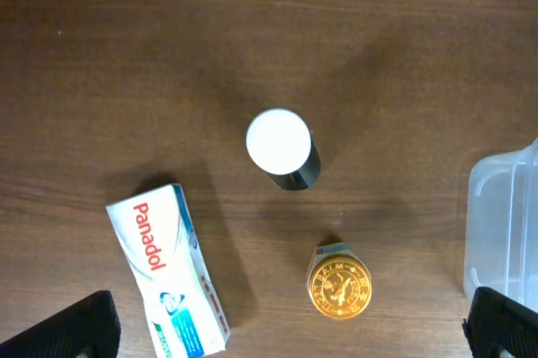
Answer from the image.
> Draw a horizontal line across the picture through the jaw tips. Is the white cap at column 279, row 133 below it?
Nope.
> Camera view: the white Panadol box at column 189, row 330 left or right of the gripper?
Left.
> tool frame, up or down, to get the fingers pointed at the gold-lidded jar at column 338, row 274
Down.
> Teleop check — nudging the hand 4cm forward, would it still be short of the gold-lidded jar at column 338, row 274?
Yep.
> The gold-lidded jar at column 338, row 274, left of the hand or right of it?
Right.
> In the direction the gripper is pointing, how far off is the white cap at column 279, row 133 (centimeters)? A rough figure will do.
9cm.
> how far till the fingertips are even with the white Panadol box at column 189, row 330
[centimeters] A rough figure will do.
11cm.
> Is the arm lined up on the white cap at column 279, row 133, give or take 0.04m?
Yep.
